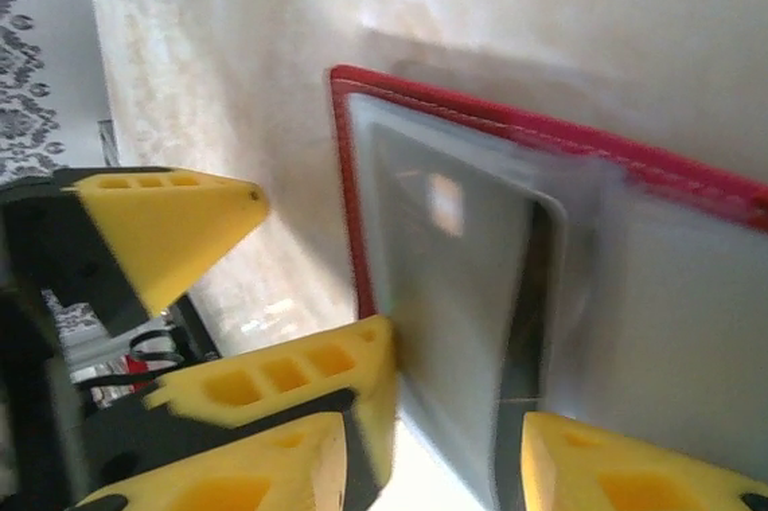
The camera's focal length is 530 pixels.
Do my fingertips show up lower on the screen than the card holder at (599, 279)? Yes.
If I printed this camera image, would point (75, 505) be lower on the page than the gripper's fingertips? Yes.
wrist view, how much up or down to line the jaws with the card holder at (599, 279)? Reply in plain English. Go 27 mm up.
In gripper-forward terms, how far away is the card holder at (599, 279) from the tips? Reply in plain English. The card holder at (599, 279): 10 mm.
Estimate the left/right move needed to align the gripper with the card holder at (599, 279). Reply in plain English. Just about 28 mm right.
